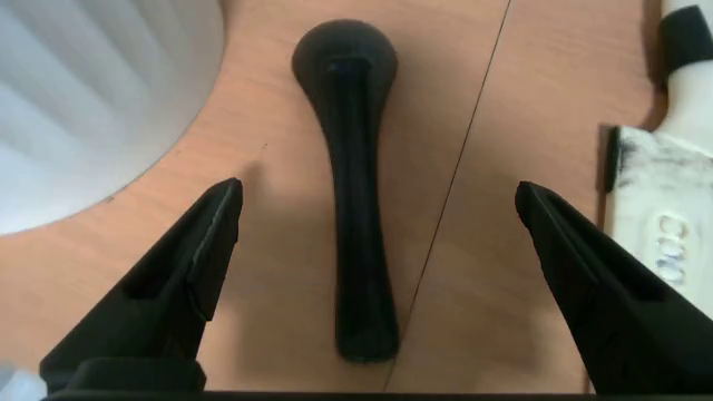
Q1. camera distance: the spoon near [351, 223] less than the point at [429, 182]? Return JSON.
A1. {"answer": true}

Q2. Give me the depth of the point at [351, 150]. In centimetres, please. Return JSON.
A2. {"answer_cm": 14.2}

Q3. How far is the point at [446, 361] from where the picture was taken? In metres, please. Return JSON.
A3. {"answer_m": 0.130}

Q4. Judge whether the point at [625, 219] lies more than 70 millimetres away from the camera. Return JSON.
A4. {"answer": true}

